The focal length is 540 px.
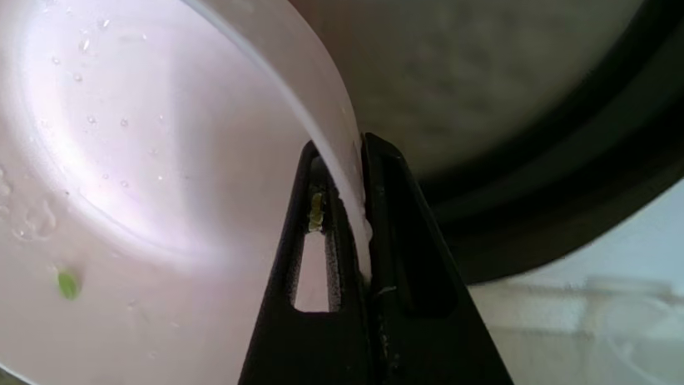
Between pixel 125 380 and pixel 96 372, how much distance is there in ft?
0.033

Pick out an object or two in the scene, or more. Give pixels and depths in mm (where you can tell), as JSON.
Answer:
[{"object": "clear plastic cup", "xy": [652, 355]}, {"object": "pale pink bowl", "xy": [42, 157], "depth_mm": 177}]

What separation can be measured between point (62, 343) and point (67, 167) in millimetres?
61

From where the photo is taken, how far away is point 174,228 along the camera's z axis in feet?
0.634

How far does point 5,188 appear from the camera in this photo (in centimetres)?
17.3

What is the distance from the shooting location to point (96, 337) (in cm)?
18.2

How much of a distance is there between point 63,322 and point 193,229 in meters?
0.054

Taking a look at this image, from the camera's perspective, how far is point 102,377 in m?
0.175

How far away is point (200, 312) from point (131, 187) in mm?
51

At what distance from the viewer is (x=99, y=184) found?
18.6 centimetres

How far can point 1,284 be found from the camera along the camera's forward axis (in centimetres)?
17.1

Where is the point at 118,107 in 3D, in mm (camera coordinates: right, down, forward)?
(-74, -28, 170)

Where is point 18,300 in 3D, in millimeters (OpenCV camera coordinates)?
(-110, 37, 174)

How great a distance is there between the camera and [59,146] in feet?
0.582

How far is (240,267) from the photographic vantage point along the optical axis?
7.56 inches
